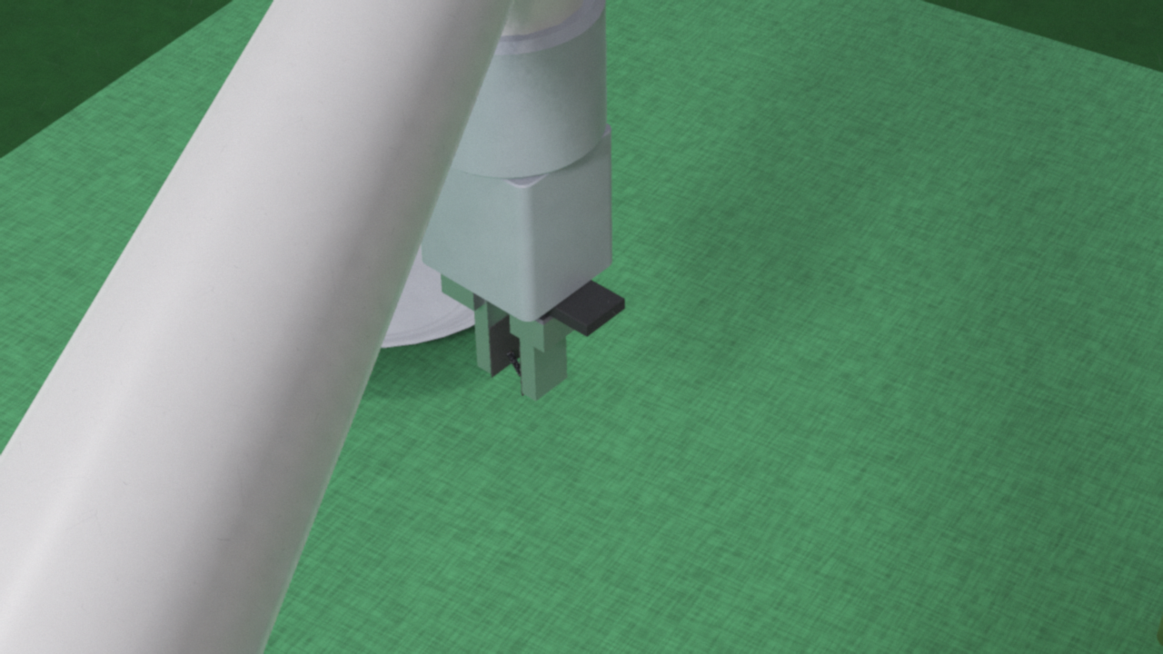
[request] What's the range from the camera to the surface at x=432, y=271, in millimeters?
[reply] 1152 millimeters
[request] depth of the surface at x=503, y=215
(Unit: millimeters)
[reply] 767 millimeters
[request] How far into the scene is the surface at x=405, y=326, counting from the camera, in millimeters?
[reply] 1115 millimeters
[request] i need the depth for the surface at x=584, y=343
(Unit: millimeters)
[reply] 1113 millimeters
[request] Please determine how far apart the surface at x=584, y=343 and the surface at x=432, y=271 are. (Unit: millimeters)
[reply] 97 millimeters
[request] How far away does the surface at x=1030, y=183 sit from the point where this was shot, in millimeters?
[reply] 1236 millimeters
